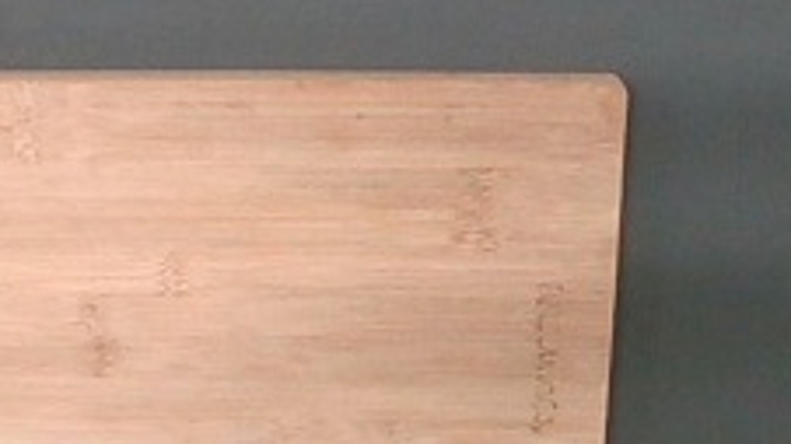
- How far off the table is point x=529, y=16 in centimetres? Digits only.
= 0.0
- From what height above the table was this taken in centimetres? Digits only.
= 53.8
